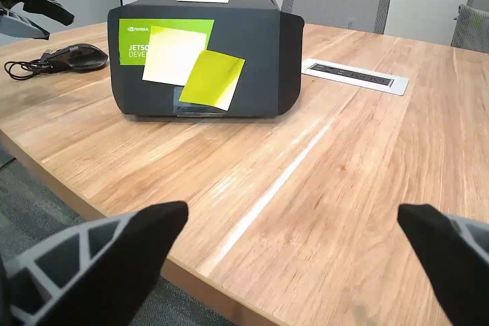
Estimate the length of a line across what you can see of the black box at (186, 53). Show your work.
Actual size ~ 27.8 cm
Edge pixels: (109, 53), (301, 55)
Size in the image = sqrt((301 - 109)**2 + (55 - 53)**2) = 192 px
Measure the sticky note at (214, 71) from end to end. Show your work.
Actual size ~ 7.6 cm
Edge pixels: (203, 104), (221, 53)
Size in the image = sqrt((221 - 203)**2 + (104 - 53)**2) = 54 px
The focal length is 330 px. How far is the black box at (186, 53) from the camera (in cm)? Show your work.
Depth = focal length * actual size / size in the image = 330 * 27.8 / 192 = 47.8 cm
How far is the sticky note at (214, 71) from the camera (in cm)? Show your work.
Depth = focal length * actual size / size in the image = 330 * 7.6 / 54 = 46.4 cm
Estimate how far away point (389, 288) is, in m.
0.250
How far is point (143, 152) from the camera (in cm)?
39.7
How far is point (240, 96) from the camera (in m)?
0.467
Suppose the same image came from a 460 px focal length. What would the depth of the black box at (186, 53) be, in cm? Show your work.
Depth = focal length * actual size / size in the image = 460 * 27.8 / 192 = 66.6 cm
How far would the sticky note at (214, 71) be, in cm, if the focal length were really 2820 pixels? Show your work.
Depth = focal length * actual size / size in the image = 2820 * 7.6 / 54 = 396.9 cm
